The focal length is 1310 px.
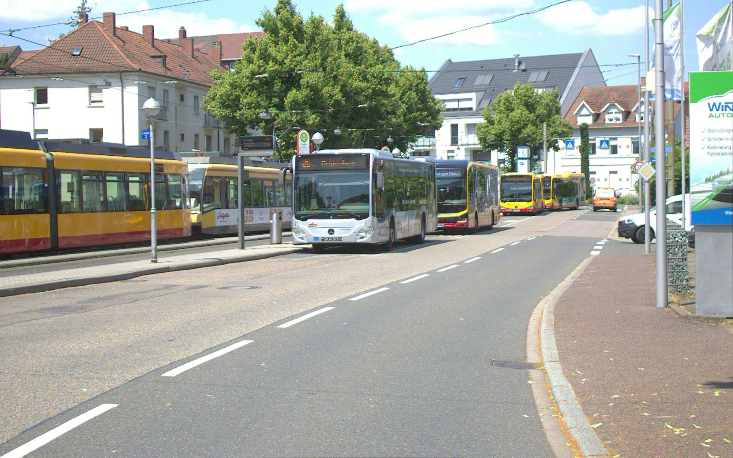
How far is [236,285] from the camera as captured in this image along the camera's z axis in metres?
23.5

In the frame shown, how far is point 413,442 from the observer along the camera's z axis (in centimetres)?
855

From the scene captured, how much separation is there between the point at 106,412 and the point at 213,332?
232 inches

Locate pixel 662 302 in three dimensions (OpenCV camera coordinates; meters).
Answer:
(4.35, 1.13, 19.08)

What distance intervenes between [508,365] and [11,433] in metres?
5.68

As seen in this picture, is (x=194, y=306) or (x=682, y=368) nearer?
(x=682, y=368)

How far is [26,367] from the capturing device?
11831 millimetres

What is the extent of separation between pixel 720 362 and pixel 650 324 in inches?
138

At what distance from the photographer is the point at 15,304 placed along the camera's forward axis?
62.5 ft

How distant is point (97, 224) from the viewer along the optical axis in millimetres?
38645

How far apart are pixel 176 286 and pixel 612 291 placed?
764 centimetres

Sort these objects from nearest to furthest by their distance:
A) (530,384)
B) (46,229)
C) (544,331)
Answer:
(530,384)
(544,331)
(46,229)

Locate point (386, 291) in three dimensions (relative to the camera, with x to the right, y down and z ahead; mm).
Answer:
(378, 1142, 22325)

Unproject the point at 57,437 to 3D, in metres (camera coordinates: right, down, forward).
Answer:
(-2.00, 1.38, 8.53)

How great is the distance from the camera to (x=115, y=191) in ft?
131

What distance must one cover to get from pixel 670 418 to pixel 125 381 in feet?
14.9

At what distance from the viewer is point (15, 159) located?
33.9m

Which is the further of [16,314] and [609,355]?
[16,314]

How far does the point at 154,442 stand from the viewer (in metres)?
8.35

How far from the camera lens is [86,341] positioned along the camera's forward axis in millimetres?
14318

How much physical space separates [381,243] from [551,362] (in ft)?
81.5

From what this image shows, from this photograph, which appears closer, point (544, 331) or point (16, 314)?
point (544, 331)

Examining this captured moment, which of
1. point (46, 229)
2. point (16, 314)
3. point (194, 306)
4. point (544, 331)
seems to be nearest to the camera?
point (544, 331)
